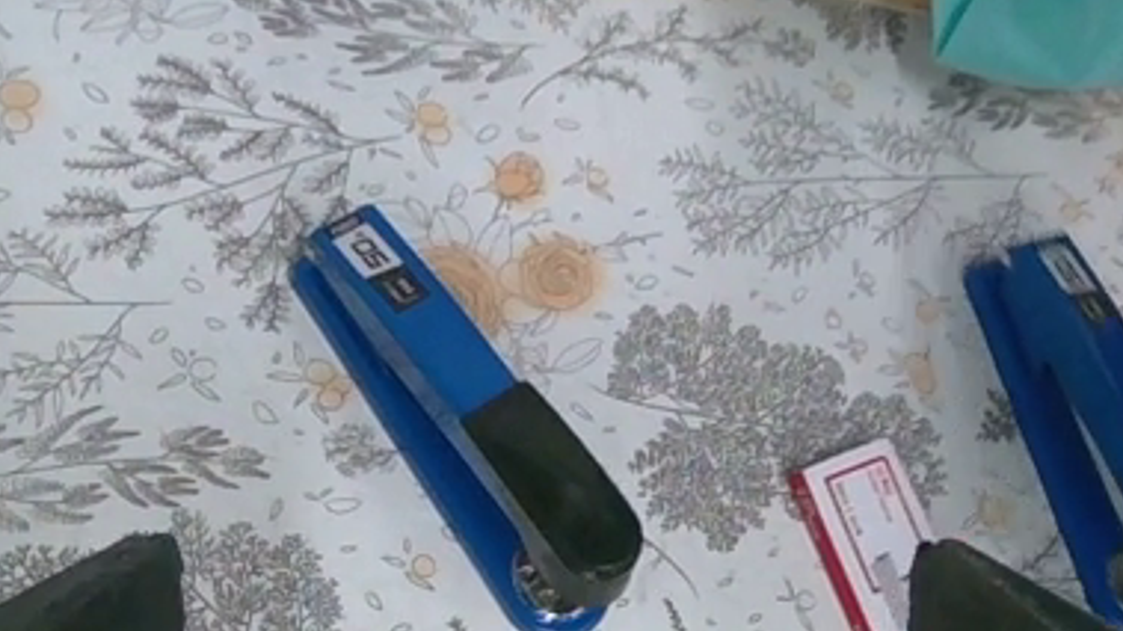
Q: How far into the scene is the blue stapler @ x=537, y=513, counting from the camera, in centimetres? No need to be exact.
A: 36 centimetres
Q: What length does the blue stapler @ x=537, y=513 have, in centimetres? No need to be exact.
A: 15 centimetres
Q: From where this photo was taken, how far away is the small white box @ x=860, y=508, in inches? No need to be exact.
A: 17 inches
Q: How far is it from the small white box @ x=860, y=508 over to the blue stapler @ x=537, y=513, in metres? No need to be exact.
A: 0.13 metres
